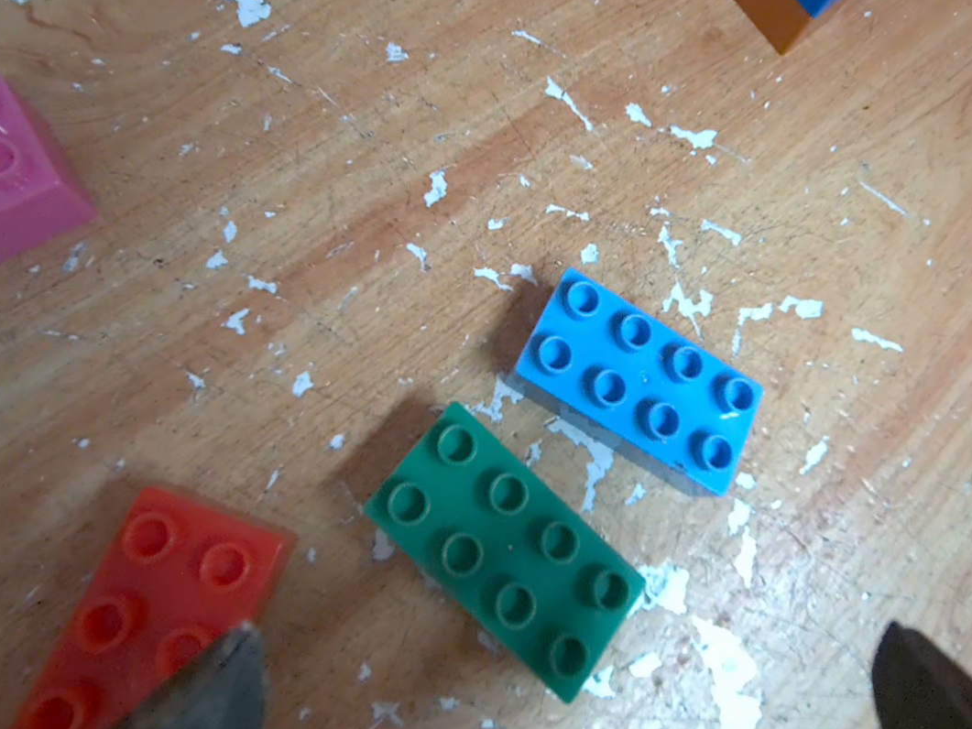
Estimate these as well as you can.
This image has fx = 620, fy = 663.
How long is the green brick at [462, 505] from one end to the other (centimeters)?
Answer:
around 6 centimeters
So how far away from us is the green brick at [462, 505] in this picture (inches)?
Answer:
About 6 inches.
